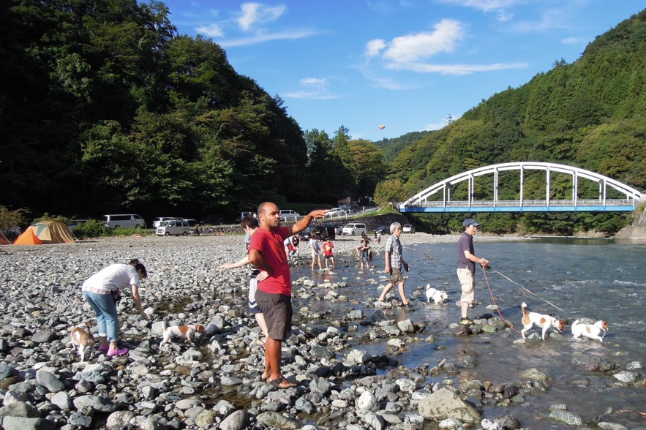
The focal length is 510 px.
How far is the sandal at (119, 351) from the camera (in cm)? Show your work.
Edges: (106, 352), (128, 351)
Physical size ≈ 26.2 cm
Size in the image = √((128 − 106)² + (352 − 351)²) = 22 px
Distance = focal length × physical size / size in the image = 510 × 26.2 / 22 = 607.4 cm
